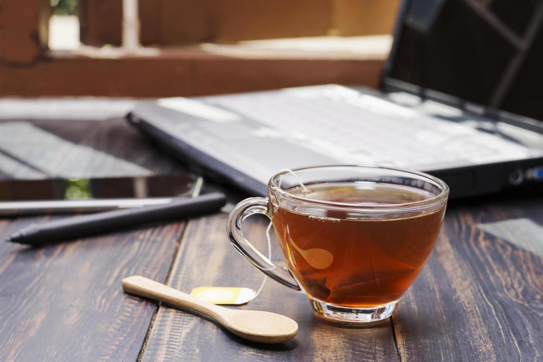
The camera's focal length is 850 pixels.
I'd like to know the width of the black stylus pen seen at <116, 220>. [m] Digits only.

0.011

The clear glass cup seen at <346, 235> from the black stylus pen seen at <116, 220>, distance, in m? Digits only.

0.180

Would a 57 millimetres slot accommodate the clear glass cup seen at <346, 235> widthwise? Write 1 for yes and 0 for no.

0

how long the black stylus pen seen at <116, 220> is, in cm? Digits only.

13.8

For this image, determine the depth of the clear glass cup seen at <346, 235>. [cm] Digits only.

40.3

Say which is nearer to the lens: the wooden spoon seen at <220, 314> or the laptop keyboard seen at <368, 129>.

wooden spoon

